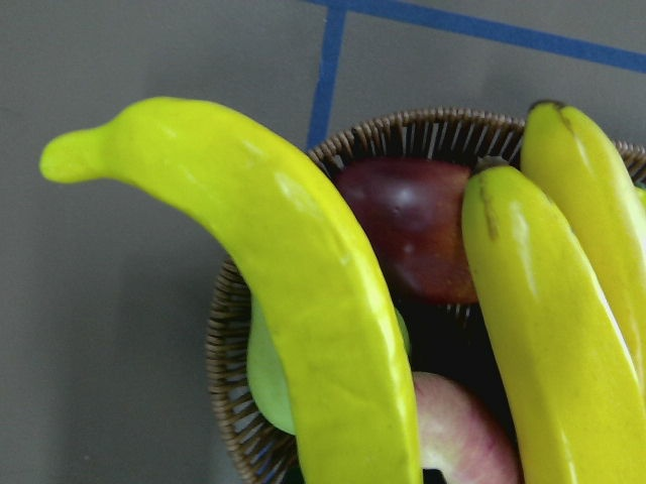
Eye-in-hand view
The distance between the lens and point (79, 224) is 25.3 cm.
Seen from the camera, of point (365, 367) and point (206, 303) the further one is point (206, 303).
The estimated depth of point (326, 395) from the camera is 12.8 cm.
The distance of point (294, 77) from point (253, 88) is about 2.3 cm.
From where the picture was taken, point (294, 77) is about 25.5 cm away.
The image puts point (30, 411) at a depth of 25.8 cm.
Point (253, 88) has a depth from the camera of 25.4 cm.
Taking depth into account, point (79, 224) and point (206, 303) are 8.1 cm apart.
